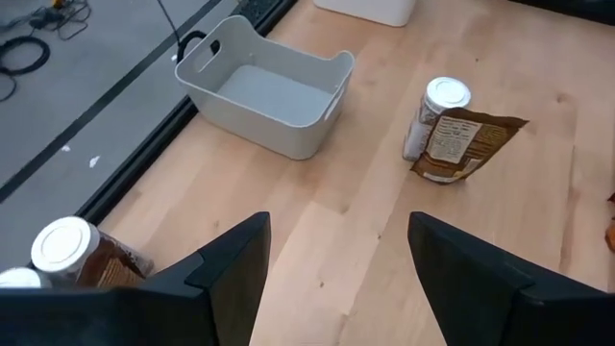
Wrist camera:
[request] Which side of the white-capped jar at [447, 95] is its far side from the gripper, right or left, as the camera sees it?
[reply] right
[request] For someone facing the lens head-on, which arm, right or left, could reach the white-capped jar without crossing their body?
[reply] left
